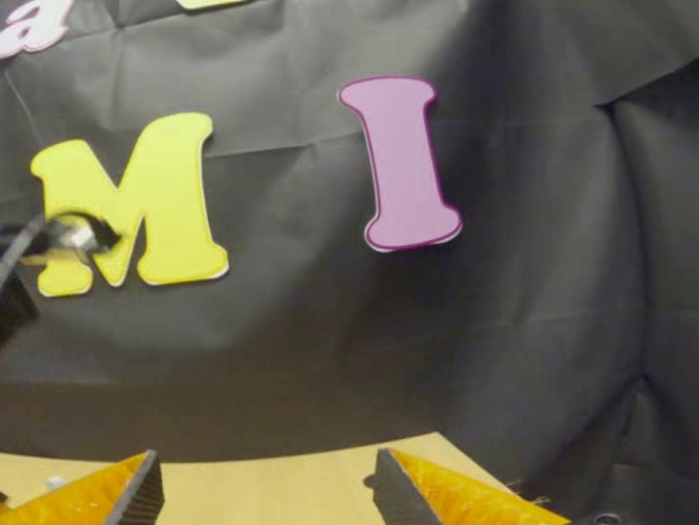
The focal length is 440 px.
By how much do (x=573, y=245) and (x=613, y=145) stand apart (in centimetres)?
21.4

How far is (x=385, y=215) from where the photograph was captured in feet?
1.964

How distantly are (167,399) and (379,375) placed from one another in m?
0.338

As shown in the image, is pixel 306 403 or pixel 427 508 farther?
pixel 306 403

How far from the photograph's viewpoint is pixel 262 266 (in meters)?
0.619

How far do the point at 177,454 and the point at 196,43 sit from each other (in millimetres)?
842

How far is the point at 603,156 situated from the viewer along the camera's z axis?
0.619 m

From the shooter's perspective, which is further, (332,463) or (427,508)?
(332,463)

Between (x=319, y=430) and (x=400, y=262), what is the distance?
32.7cm

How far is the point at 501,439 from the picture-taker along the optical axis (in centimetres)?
65.0

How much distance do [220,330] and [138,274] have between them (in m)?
0.172

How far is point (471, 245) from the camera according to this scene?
63.1cm

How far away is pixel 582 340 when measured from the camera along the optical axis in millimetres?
640

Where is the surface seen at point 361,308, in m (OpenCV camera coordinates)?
(0.019, 0.075, 0.624)

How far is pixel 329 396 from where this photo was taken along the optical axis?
639 mm

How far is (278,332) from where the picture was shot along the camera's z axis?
0.618 m

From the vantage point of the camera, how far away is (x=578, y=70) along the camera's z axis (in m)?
0.617

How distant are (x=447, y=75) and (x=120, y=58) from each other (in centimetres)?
61.1

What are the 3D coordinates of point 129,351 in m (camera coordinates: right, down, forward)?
(-0.343, 0.162, 0.601)

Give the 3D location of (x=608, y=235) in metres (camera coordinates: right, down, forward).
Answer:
(0.439, -0.050, 0.624)
